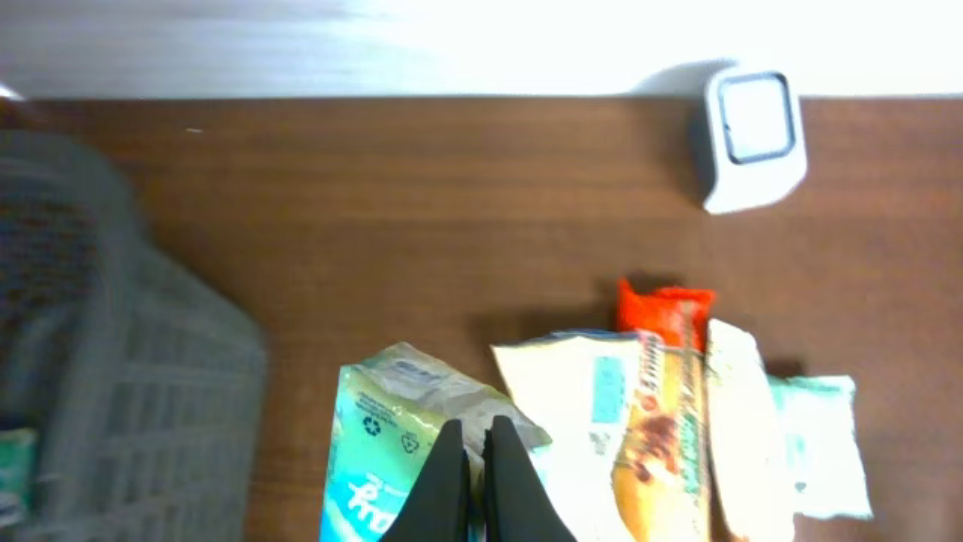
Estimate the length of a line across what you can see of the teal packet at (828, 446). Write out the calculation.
True size ≈ 6.3 cm
Opposite edges: (787, 452), (857, 443)
Size in pixels = √((857 - 787)² + (452 - 443)²) = 71 px
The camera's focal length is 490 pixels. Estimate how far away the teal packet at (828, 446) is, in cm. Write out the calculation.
Depth = focal length · true size / size in pixels = 490 · 6.3 / 71 = 43.5 cm
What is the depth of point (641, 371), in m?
0.452
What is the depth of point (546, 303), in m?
0.508
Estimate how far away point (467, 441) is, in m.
0.082
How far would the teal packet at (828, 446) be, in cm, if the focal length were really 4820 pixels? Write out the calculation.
Depth = focal length · true size / size in pixels = 4820 · 6.3 / 71 = 427.7 cm
